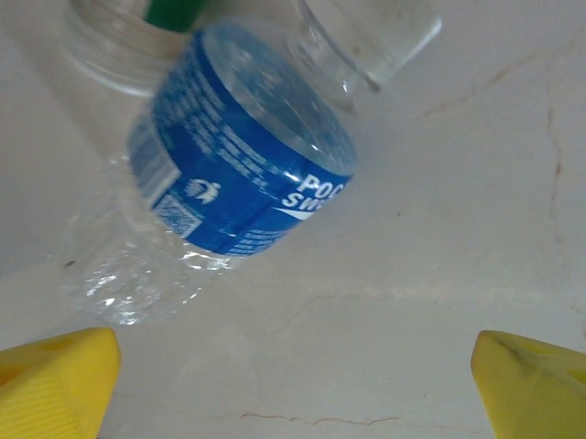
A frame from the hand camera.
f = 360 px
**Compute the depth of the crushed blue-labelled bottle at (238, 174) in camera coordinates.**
around 9.5 cm

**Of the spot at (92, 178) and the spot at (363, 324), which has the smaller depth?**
the spot at (363, 324)

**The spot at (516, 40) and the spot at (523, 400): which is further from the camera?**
the spot at (516, 40)

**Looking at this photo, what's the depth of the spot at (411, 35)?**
around 11.9 cm

